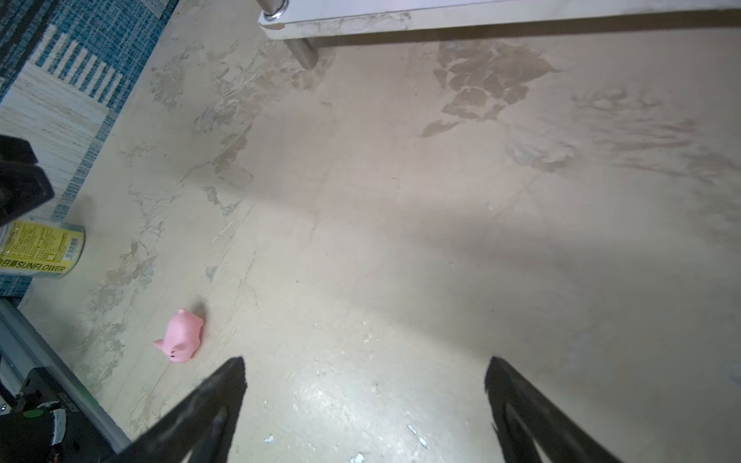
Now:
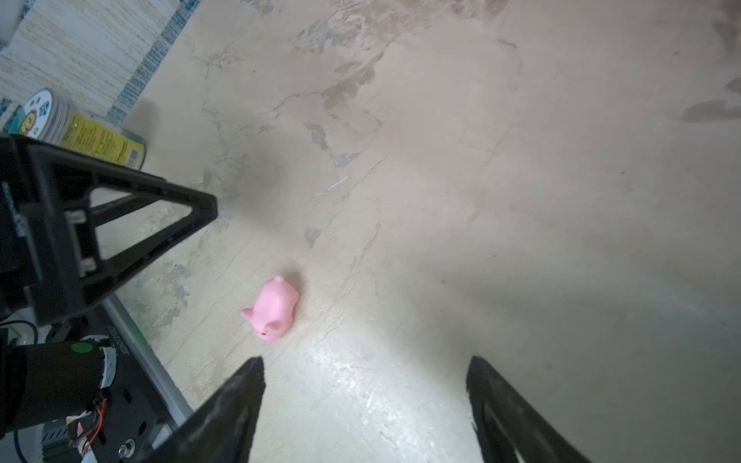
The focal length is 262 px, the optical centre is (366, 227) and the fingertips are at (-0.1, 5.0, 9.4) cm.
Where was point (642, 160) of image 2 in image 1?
[403, 167]
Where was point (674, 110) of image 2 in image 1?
[417, 131]
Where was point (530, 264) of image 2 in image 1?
[347, 254]
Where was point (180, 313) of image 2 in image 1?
[118, 363]
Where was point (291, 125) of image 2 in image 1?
[193, 191]
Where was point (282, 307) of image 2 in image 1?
[185, 331]
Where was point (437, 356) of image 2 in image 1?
[296, 337]
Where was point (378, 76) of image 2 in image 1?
[249, 142]
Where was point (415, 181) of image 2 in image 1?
[276, 213]
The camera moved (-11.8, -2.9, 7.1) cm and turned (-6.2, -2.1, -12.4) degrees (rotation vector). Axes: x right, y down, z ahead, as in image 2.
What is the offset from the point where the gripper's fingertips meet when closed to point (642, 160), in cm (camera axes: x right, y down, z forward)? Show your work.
Same point in image 1: (403, 167)
Lens distortion: small
Without the rotation = (403, 167) rotated by (6.2, 2.1, 12.4) degrees = (430, 147)
Shift in x = 430 - 642 = -212 px
Pixels from centre = 430 - 366 = 64 px
Depth = (focal length · move right - pixels from centre · move ahead) / shift = (262 · (-11.8) - 64 · 7.1) / (-212) = (-3091.6 - 454.4) / (-212) = -3546 / (-212) = 16.7 cm
Right of the camera ≈ 17.7 cm
Down from the camera ≈ -4.1 cm
From the fingertips = (right, down, depth) - fingertips = (17.7, -4.1, 16.7) - (-0.1, 5.0, 9.4) = (17.8, -9.1, 7.3) cm
If I closed now, would that point be between the fingertips? no
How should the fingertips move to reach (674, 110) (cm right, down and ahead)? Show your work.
Same point in image 1: (417, 131)
Lens distortion: small
Without the rotation = (417, 131) rotated by (6.2, 2.1, 12.4) degrees = (453, 112)
Shift in x = 453 - 674 = -221 px
Pixels from centre = 453 - 366 = 87 px
Depth = (focal length · move right - pixels from centre · move ahead) / shift = (262 · (-11.8) - 87 · 7.1) / (-221) = (-3091.6 - 617.7) / (-221) = -3709.3 / (-221) = 16.8 cm
Right of the camera ≈ 19.8 cm
Down from the camera ≈ -7.1 cm
From the fingertips = (right, down, depth) - fingertips = (19.8, -7.1, 16.8) - (-0.1, 5.0, 9.4) = (19.9, -12.1, 7.4) cm
If I closed now, would that point be between the fingertips? no
